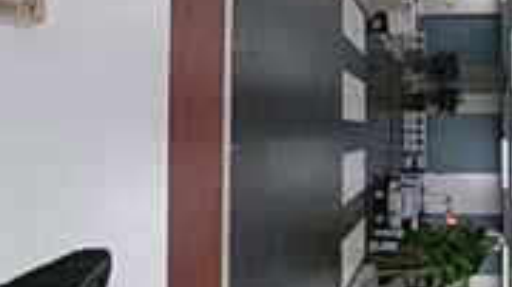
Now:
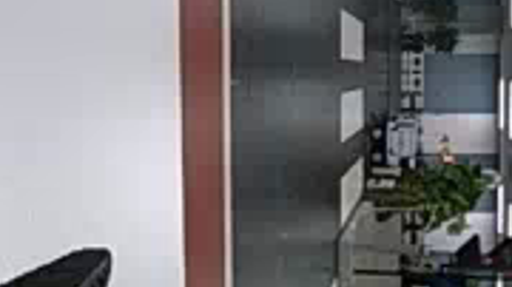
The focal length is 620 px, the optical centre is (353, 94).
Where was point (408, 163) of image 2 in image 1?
[410, 225]
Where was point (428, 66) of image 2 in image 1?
[430, 126]
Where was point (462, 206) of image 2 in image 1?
[466, 269]
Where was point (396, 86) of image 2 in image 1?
[399, 146]
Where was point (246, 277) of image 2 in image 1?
out of view
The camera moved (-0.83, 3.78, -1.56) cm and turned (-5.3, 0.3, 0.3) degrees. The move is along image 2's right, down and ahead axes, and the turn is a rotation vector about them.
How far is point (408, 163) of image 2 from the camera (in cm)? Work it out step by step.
In image 1: (410, 225)
Lens distortion: small
Without the rotation = (410, 225) rotated by (5.3, -0.3, -0.3) degrees = (406, 166)
Shift in y = 166 − 163 = 3 px, too small to triangulate
Estimated depth ≈ 924.2 cm
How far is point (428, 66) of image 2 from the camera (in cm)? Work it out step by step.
In image 1: (430, 126)
Lens distortion: small
Without the rotation = (430, 126) rotated by (5.3, -0.3, -0.3) degrees = (427, 68)
Shift in y = 68 − 66 = 2 px, too small to triangulate
Estimated depth ≈ 921.9 cm
